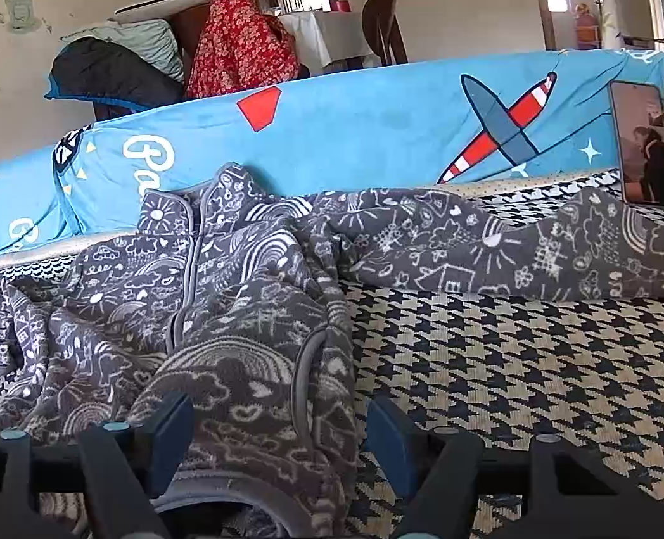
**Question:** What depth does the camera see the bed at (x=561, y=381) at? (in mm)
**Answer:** Around 262 millimeters.

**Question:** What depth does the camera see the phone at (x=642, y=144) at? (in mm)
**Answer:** Around 470 millimeters.

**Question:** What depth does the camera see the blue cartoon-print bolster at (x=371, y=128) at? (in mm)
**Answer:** Around 569 millimeters.

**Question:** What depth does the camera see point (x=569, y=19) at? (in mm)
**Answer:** Around 3717 millimeters.

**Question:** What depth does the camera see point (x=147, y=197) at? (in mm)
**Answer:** Around 578 millimeters.

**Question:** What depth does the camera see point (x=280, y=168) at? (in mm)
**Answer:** Around 597 millimeters.

